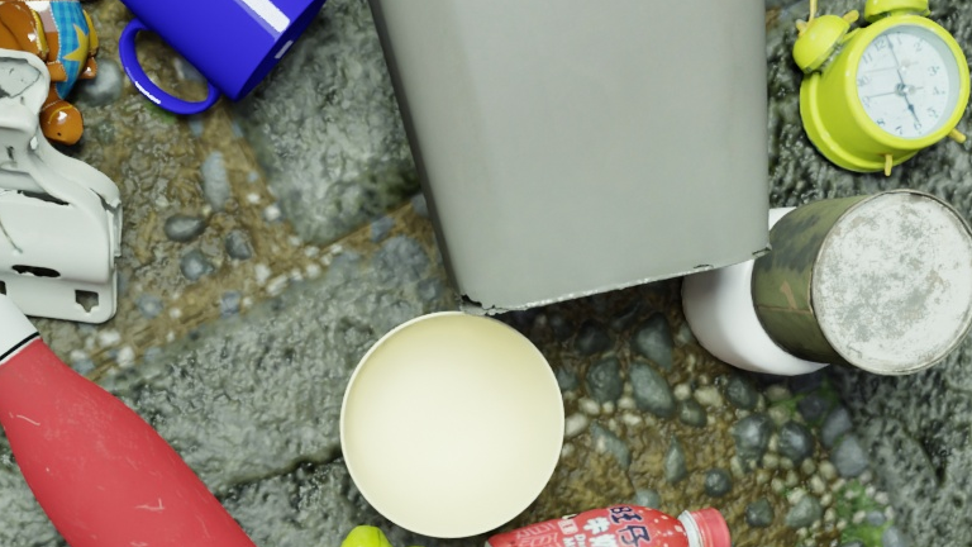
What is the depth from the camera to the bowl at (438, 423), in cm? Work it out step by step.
Edges: (338, 423), (565, 423)
Actual size parallel to the image plane ≈ 12.4 cm
Size in pixels = 565 - 338 = 227 px
Focal length ≈ 1160 px
Depth = focal length × actual size / size in pixels = 1160 × 12.4 / 227 = 63.4 cm
